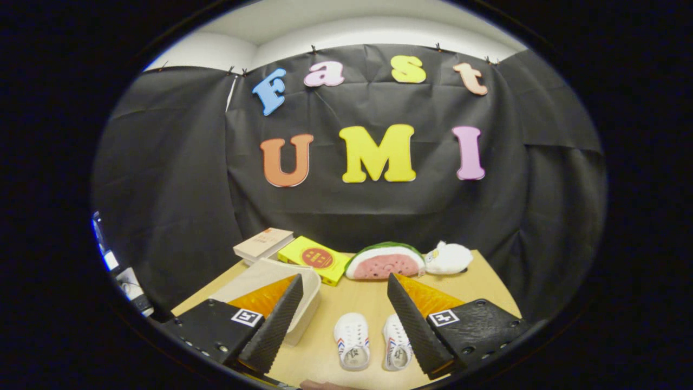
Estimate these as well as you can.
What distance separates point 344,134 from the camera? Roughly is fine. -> Approximately 79 centimetres
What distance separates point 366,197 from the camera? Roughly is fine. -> Approximately 82 centimetres
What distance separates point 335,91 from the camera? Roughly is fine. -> Approximately 76 centimetres
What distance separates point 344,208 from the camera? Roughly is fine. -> Approximately 85 centimetres
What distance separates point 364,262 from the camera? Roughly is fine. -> Approximately 56 centimetres
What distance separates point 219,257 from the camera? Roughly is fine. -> Approximately 79 centimetres
